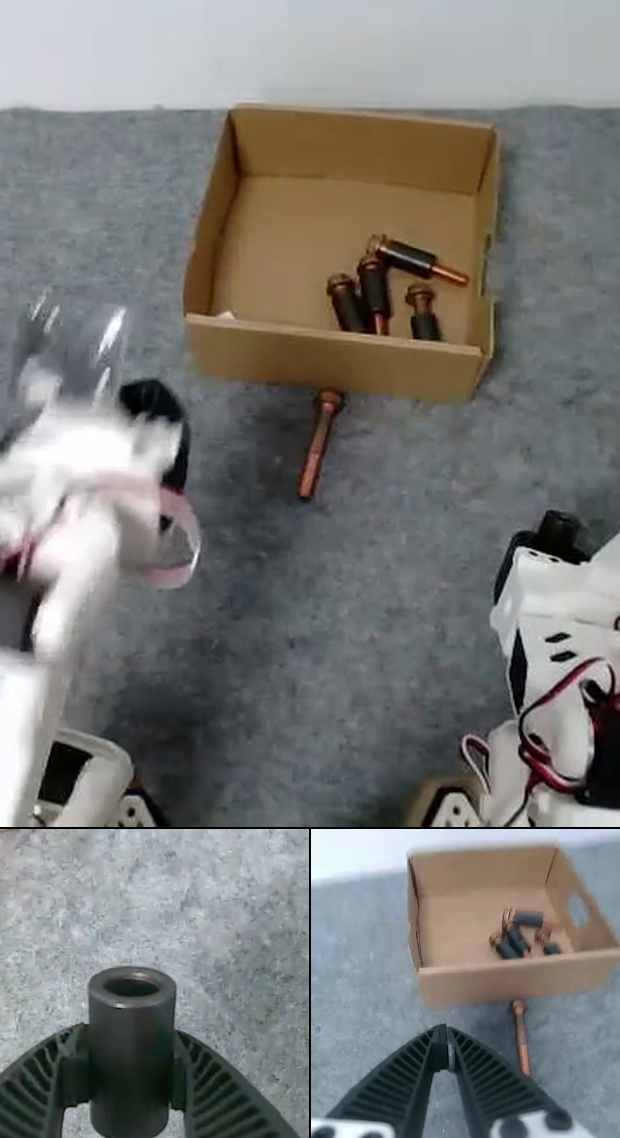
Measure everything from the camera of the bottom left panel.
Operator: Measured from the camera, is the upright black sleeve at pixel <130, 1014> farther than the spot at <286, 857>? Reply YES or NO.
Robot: NO
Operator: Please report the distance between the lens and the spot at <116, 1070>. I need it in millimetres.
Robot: 111 mm, roughly.
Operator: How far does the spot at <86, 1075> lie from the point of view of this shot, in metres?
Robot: Maybe 0.116 m.
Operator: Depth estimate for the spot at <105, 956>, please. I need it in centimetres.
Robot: Estimated at 23.2 cm.
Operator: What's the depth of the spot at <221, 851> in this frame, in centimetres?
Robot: 23.8 cm or so.
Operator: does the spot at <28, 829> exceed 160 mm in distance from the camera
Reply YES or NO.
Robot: YES
